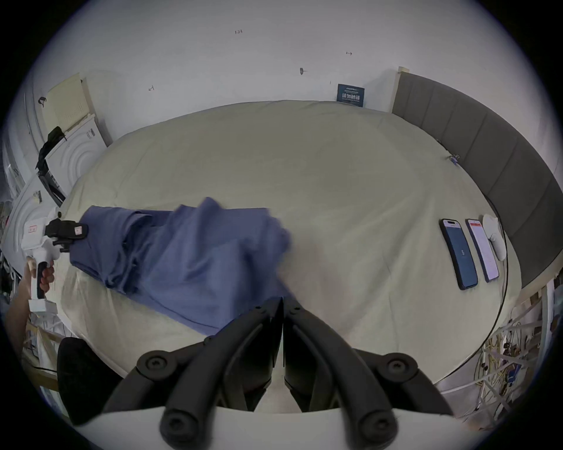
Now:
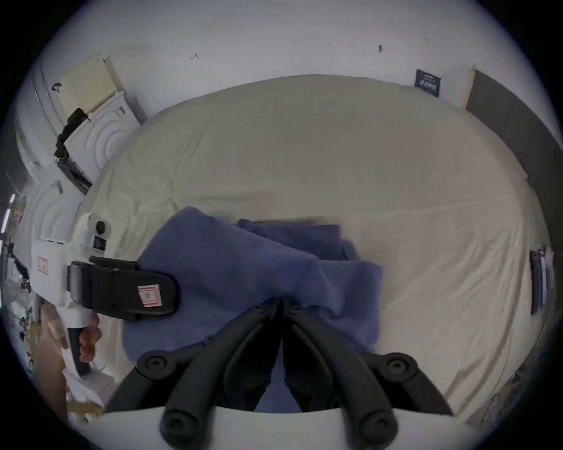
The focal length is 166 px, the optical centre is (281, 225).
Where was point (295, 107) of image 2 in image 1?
[199, 137]
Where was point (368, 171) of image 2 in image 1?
[208, 175]
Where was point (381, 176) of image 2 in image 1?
[215, 176]
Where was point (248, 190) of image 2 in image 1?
[147, 194]
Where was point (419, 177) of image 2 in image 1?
[247, 172]
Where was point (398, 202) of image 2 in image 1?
[216, 189]
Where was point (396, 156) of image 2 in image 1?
[239, 161]
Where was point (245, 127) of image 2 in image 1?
[163, 156]
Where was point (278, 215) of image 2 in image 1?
[153, 204]
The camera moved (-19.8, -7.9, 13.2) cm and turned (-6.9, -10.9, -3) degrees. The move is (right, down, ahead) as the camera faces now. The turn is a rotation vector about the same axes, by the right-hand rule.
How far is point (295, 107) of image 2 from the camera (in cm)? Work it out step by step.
Same point in image 1: (199, 137)
Lens distortion: too large to triangulate
Depth ≈ 32.6 cm
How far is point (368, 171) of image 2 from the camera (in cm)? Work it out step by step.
Same point in image 1: (208, 175)
Lens distortion: too large to triangulate
Depth ≈ 19.3 cm
